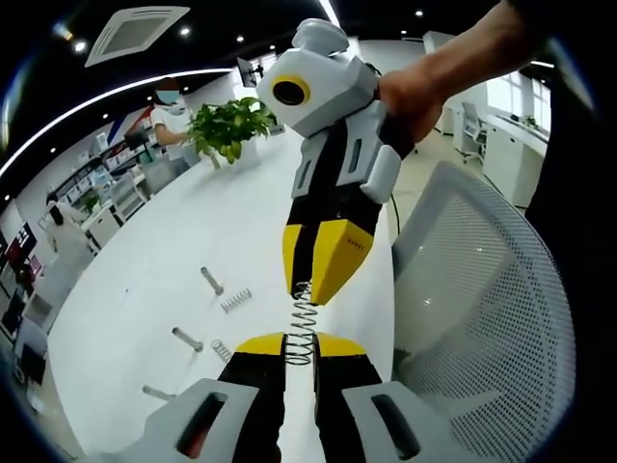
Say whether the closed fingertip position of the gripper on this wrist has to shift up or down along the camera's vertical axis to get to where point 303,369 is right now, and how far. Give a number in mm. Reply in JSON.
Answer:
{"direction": "down", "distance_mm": 92}

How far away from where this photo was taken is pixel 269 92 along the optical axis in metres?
0.113

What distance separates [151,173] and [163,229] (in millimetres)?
2430

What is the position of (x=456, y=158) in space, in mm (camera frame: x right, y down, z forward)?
(2377, -1277, 2314)

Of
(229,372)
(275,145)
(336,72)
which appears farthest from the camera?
(275,145)

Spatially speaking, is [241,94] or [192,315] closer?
[192,315]

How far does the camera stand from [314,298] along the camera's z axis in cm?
10.6

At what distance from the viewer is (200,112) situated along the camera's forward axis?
2.113 ft

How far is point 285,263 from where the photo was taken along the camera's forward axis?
0.134m

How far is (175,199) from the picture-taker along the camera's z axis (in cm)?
77.3

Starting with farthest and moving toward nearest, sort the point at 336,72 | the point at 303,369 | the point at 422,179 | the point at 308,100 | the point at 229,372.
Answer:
the point at 422,179 > the point at 303,369 > the point at 308,100 > the point at 336,72 > the point at 229,372

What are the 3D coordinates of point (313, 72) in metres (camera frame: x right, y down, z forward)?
(0.006, -0.103, 0.094)

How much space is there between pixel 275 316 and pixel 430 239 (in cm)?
24.7

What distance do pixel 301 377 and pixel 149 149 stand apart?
458.2cm

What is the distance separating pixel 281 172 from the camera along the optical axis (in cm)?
67.7

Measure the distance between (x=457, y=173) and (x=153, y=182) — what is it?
120.03 inches

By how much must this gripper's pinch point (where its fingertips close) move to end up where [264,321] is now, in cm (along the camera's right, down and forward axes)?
(-5.8, 5.4, 14.9)

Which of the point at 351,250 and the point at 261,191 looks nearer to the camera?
the point at 351,250

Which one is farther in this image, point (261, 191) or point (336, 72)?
point (261, 191)

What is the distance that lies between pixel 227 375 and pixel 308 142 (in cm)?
17.2

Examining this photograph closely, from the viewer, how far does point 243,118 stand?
0.635m

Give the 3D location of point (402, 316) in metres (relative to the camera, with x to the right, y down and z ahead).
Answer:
(0.140, 0.108, 0.250)

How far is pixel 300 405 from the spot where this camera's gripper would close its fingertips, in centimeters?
13.4

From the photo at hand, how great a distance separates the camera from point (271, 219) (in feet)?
1.493

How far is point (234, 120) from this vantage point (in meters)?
0.628

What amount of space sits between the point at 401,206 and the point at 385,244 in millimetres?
1640

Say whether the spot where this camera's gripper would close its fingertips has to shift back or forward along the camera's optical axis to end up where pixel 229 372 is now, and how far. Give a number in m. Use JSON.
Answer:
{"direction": "back", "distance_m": 0.053}
